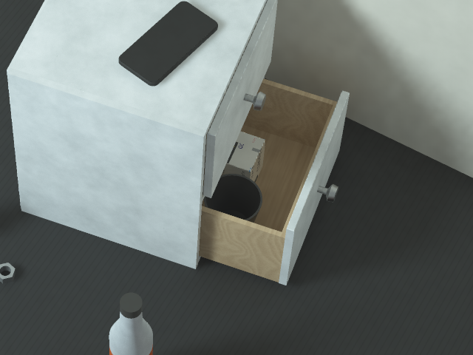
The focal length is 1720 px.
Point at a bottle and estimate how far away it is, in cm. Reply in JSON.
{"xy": [131, 329], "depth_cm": 229.8}
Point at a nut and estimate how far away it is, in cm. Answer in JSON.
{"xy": [9, 276], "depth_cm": 253.0}
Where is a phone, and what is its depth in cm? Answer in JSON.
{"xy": [168, 43], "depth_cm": 235.1}
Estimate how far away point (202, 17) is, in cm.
237.9
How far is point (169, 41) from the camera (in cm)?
235.4
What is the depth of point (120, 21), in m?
2.379
